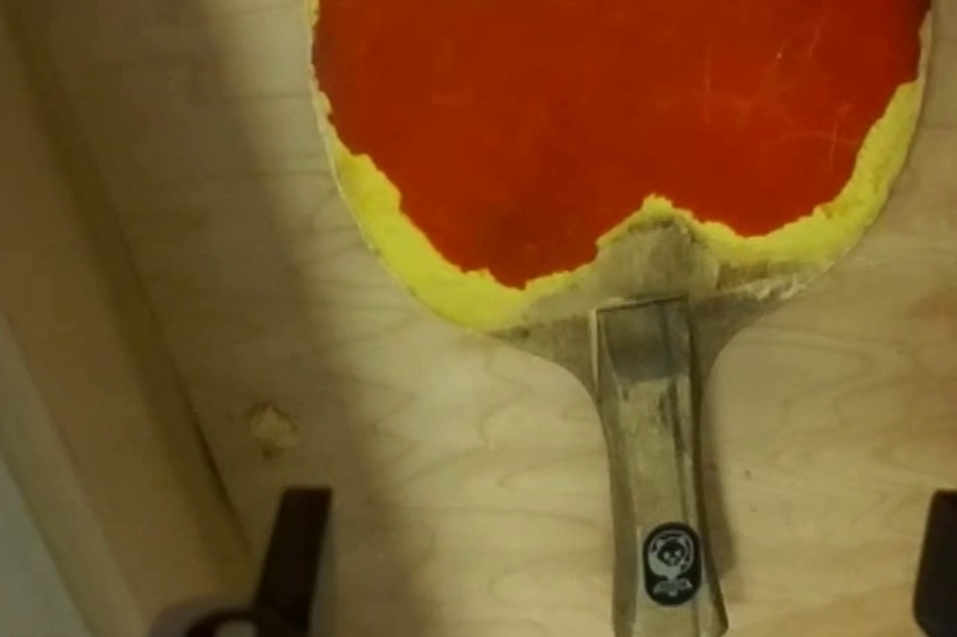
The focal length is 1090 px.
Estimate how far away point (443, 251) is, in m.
0.27
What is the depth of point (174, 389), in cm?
28.1
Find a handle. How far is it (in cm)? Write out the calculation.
Position in the image: (672, 615)
Edge pixels: (611, 481), (700, 471)
Apparent size = sqrt((700 - 611)^2 + (481 - 471)^2) = 90 px
Actual size ≈ 2.4 cm
Distance from the camera = focal length * actual size / apparent size = 1090 * 2.4 / 90 = 29.1 cm
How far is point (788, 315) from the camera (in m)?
0.30
